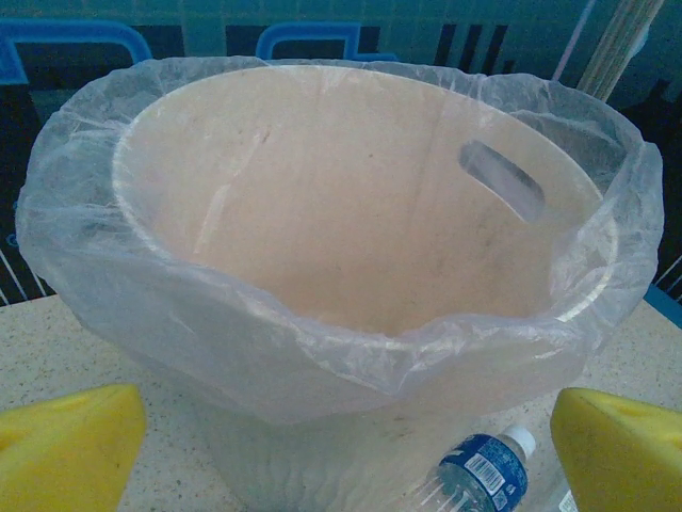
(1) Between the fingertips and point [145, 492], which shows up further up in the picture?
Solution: the fingertips
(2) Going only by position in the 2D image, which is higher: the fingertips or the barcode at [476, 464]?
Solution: the fingertips
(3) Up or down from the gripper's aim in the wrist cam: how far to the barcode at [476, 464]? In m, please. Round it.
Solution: down 0.24 metres
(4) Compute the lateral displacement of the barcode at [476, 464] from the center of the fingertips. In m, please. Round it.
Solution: right 0.11 metres
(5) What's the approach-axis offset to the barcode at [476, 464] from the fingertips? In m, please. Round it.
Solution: 0.16 metres
